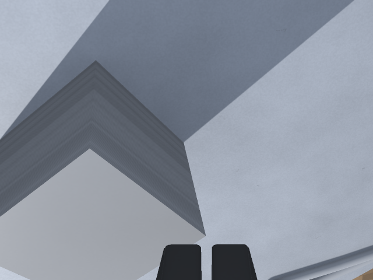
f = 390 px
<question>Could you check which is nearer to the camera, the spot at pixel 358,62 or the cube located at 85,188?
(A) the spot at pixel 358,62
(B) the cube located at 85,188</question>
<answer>(B)</answer>
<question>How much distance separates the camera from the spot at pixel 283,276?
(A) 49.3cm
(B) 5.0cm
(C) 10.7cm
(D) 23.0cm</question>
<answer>(D)</answer>
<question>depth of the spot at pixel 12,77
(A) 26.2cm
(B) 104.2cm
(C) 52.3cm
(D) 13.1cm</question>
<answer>(D)</answer>
